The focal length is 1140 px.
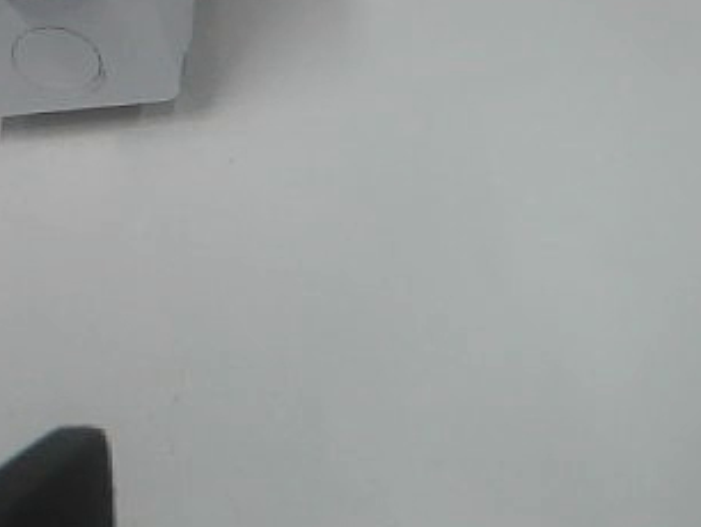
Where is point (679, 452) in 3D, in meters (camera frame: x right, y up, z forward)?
(0.113, -0.065, 0.388)

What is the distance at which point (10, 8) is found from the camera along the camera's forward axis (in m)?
0.48

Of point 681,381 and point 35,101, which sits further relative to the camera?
point 35,101

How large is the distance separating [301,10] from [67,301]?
196 millimetres

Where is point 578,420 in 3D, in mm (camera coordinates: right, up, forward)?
(80, -56, 402)

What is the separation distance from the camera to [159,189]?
19.86 inches

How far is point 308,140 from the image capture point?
1.681 ft

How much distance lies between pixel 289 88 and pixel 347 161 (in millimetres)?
59

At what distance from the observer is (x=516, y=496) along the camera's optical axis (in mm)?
387

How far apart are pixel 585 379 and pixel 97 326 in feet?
0.62

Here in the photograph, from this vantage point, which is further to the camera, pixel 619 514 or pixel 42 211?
pixel 42 211

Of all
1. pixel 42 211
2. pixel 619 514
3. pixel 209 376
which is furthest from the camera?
pixel 42 211

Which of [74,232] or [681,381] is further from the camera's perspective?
[74,232]

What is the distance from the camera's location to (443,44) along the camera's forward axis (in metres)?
0.55

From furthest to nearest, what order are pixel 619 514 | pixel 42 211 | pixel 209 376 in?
pixel 42 211, pixel 209 376, pixel 619 514

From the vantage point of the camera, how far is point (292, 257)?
46.9 cm

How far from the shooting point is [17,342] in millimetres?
459

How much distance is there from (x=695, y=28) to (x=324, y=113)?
182 mm

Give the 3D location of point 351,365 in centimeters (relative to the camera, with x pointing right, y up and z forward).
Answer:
(0.1, -3.8, 43.0)

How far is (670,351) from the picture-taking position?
1.362 ft

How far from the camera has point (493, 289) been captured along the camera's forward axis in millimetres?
445

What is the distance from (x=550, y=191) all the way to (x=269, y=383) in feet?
0.47

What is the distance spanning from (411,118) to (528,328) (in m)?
0.13
